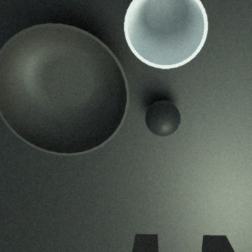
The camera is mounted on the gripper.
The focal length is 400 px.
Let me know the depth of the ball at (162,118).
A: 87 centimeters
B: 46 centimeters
B
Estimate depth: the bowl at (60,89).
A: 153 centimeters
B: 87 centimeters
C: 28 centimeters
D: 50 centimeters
D
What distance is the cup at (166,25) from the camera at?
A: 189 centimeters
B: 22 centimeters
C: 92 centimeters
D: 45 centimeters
D
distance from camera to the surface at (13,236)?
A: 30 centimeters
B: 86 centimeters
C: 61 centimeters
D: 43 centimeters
C
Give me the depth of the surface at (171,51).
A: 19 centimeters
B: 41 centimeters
B
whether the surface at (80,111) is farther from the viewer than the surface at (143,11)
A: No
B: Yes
B
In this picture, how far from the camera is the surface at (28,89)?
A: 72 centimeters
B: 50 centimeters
B
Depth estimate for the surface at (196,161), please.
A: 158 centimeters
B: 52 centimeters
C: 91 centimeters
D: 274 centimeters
B
